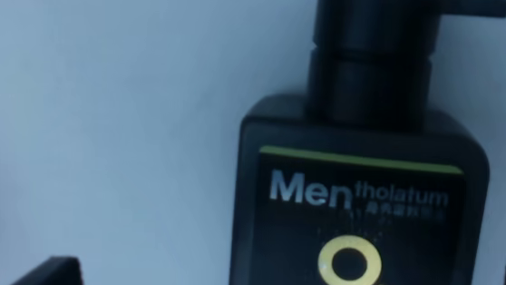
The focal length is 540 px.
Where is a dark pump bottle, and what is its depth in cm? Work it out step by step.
Location: (361, 191)
Endpoints: (239, 164), (486, 187)
Size in the image = √((486 - 239)² + (187 - 164)²) = 248 px
Real size ≈ 6.5 cm
Distance from the camera = focal length · real size / size in the image = 540 · 6.5 / 248 = 14.2 cm
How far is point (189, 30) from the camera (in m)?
0.18
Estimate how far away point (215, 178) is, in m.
0.19
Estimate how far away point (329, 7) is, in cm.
15.0
